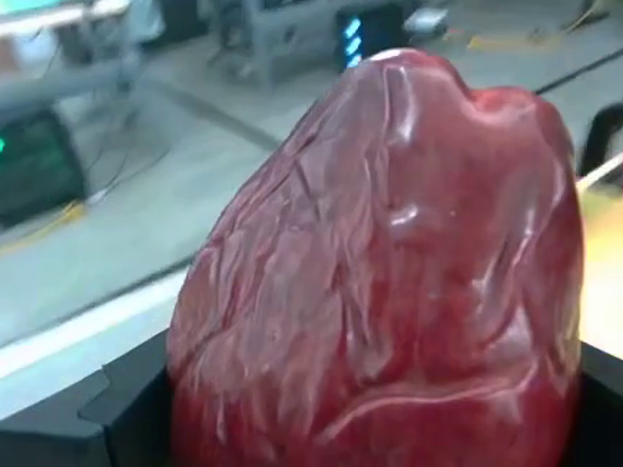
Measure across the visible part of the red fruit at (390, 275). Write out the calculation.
True size: about 6.1 cm
Edge pixels: (186, 275), (580, 275)
Size in the image = 580 - 186 = 394 px
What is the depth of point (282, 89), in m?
3.440
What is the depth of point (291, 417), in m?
0.062
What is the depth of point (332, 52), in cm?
374.2
